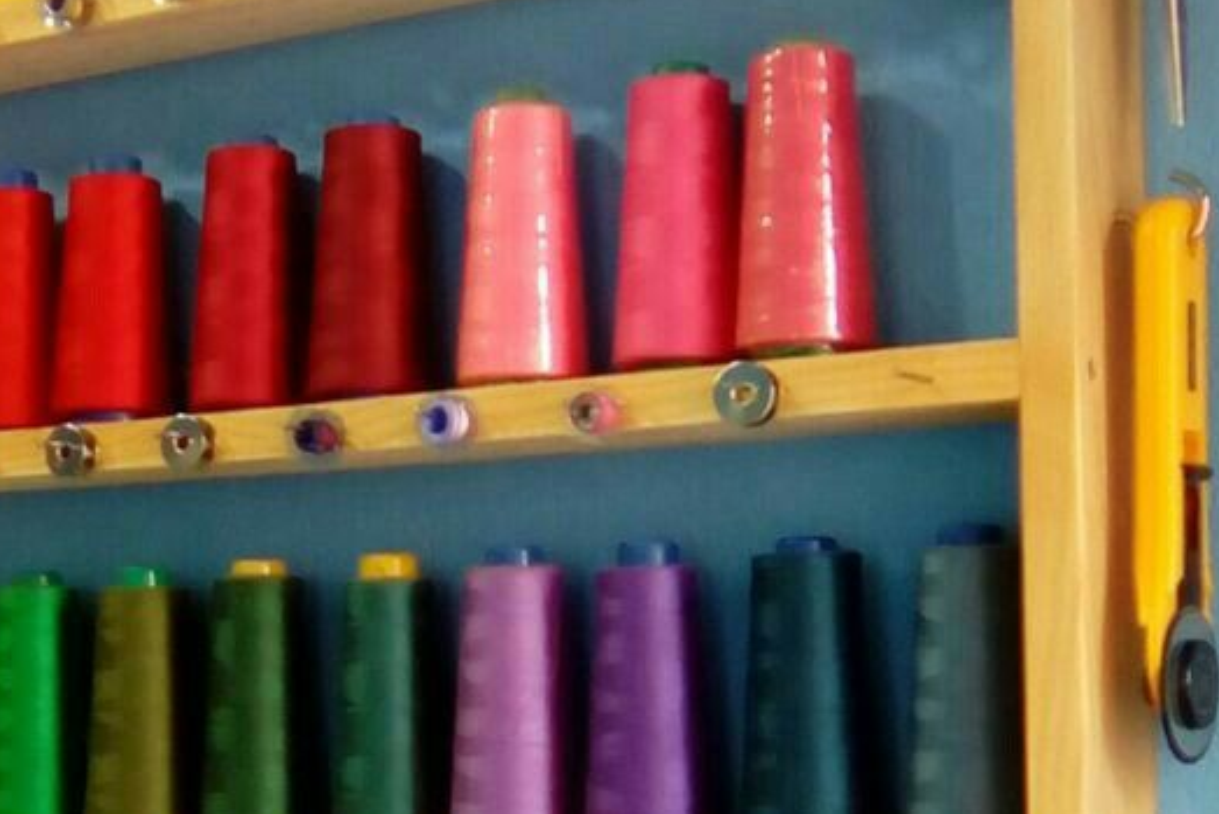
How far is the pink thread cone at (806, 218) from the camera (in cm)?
111.0
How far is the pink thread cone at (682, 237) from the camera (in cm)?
114.2
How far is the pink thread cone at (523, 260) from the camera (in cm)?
118.7
